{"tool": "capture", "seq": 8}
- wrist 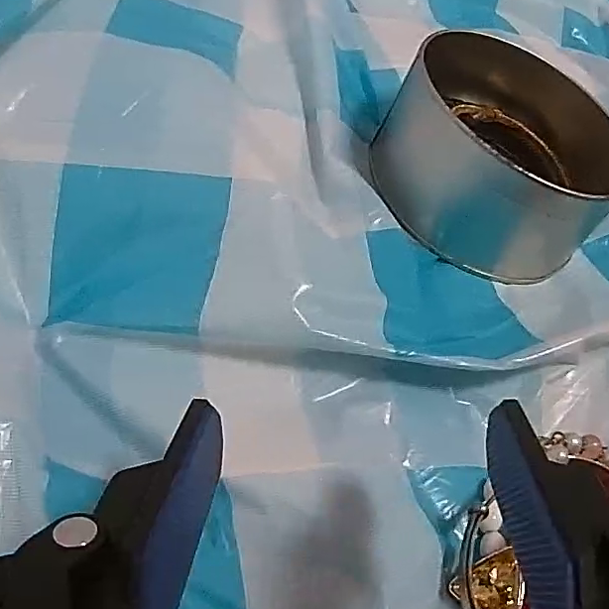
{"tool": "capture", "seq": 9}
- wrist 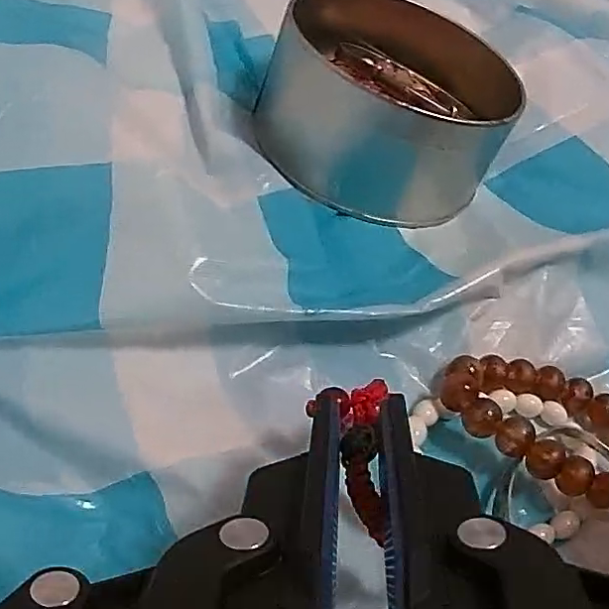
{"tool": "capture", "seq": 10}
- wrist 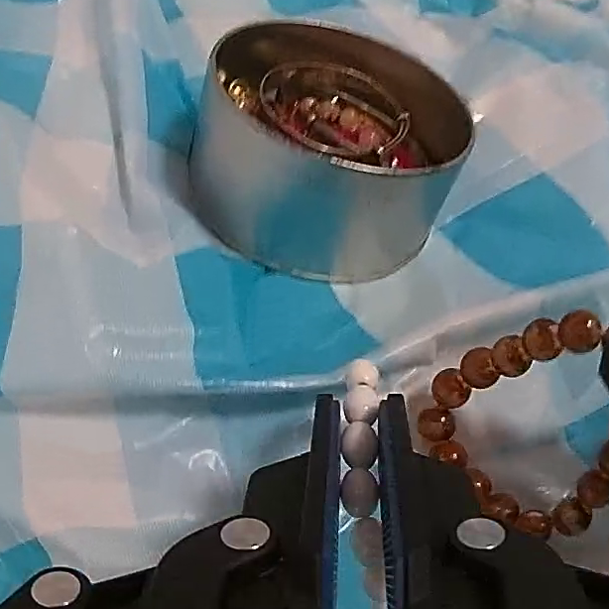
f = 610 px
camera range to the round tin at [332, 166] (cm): 17.5
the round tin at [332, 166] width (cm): 8.8
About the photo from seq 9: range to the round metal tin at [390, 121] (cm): 19.2
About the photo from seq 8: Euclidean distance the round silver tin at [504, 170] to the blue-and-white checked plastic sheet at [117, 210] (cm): 12.5
